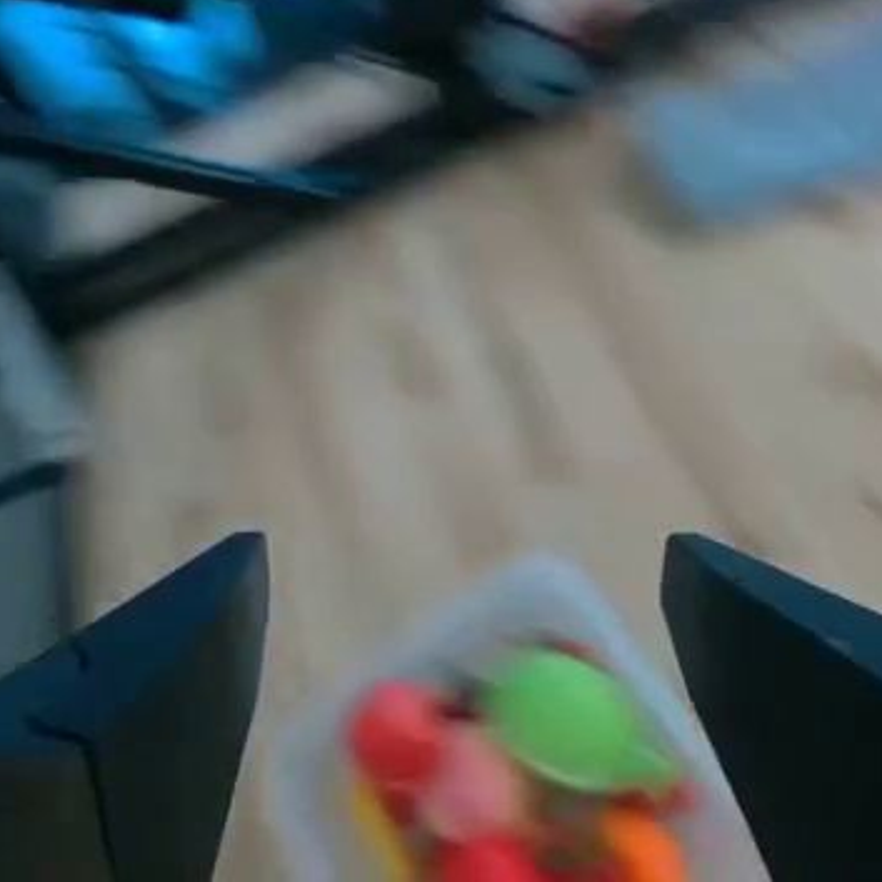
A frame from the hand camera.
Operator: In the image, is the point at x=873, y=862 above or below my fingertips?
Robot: below
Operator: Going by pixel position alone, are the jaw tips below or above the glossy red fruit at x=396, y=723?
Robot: above
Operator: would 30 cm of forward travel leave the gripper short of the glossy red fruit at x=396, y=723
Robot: no
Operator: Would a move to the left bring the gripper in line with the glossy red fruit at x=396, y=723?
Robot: yes
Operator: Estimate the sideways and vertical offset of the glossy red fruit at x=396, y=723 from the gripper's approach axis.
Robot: 1.8 cm to the left; 19.3 cm down
